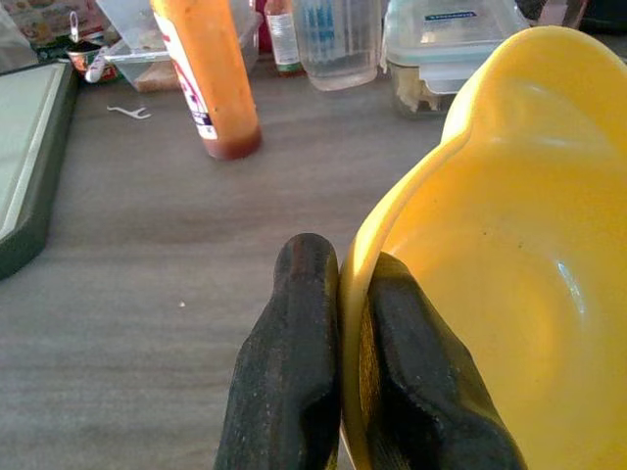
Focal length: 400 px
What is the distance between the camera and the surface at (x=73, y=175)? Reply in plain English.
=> In camera coordinates, the surface at (x=73, y=175) has a depth of 353 millimetres.
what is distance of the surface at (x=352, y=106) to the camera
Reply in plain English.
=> Seen from the camera, the surface at (x=352, y=106) lies at a depth of 368 millimetres.
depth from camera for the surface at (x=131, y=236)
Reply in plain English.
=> The distance from the camera to the surface at (x=131, y=236) is 284 millimetres.
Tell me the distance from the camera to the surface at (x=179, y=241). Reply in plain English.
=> The camera is separated from the surface at (x=179, y=241) by 274 millimetres.
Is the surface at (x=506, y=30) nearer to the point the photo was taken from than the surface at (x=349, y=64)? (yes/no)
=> yes
